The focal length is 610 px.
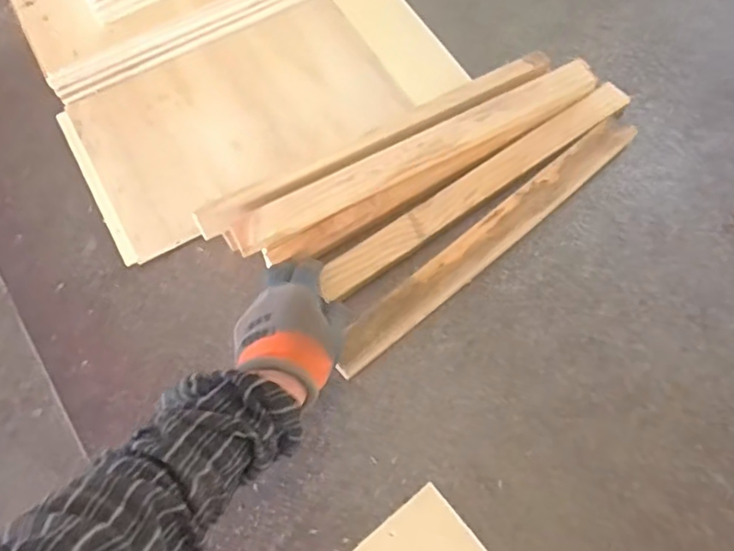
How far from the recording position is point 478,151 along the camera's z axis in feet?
2.246

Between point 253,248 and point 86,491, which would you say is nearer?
point 86,491

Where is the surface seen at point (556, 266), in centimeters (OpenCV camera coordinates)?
(20.5, -1.0, 66.3)

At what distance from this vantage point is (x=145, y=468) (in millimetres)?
393

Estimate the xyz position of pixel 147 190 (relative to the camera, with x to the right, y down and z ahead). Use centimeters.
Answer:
(-24.7, -9.6, 68.9)

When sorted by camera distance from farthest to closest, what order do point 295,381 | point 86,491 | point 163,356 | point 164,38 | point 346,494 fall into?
point 164,38 > point 163,356 > point 346,494 > point 295,381 > point 86,491

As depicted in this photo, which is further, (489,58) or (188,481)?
(489,58)

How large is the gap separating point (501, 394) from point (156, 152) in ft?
1.538

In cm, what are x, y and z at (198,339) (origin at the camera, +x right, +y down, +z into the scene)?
(-17.6, 6.7, 64.3)

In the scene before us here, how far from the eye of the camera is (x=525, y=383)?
0.605 metres

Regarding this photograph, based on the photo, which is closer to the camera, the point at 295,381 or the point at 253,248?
the point at 295,381

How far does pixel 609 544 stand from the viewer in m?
0.563

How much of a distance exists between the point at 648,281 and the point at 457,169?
0.773 feet

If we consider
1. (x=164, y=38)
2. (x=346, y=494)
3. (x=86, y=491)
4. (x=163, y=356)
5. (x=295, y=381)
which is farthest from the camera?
(x=164, y=38)

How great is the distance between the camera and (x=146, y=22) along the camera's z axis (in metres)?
0.732

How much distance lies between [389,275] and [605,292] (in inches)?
8.98

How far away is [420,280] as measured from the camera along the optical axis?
2.087 ft

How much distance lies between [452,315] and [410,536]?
8.71 inches

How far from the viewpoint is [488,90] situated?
27.25 inches

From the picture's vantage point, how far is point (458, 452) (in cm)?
58.5

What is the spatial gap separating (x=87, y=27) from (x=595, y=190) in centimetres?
61.8

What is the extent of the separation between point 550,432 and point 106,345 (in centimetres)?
46.3

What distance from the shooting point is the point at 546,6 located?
0.840m
